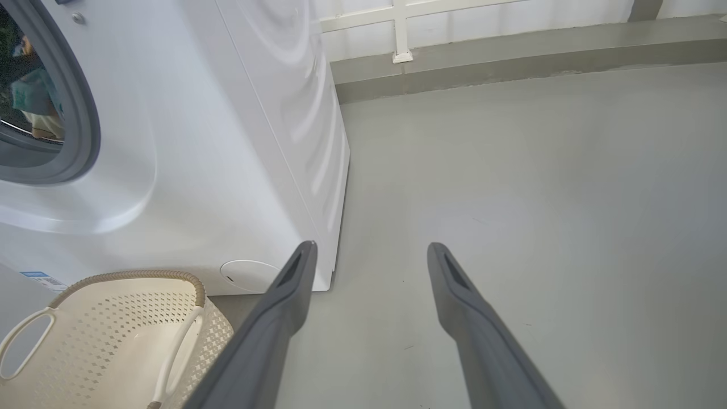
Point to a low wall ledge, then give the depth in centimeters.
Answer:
(510,51), 87.8 centimeters

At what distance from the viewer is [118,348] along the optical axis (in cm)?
46.4

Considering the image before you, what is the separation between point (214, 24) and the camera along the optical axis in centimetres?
21.3

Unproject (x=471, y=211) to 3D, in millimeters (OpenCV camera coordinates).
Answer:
(211, 18, 535)

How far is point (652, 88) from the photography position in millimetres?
711

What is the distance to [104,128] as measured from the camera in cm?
27.0

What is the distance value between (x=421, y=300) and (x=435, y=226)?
15.2cm

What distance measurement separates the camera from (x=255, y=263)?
0.40m

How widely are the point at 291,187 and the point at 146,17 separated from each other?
0.20 metres

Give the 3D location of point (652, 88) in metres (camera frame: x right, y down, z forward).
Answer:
(0.782, -0.306, 0.707)

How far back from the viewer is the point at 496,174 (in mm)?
592

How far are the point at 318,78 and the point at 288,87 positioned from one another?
0.15 m

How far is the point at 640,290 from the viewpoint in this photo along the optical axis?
37.1 centimetres

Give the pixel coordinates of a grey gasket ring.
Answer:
(86, 130)

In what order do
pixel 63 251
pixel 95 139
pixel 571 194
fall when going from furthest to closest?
pixel 571 194, pixel 63 251, pixel 95 139

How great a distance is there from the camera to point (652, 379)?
0.980 ft

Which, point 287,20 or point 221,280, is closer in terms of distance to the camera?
point 287,20

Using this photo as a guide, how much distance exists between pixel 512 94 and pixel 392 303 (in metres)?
0.73

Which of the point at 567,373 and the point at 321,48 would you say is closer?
the point at 567,373
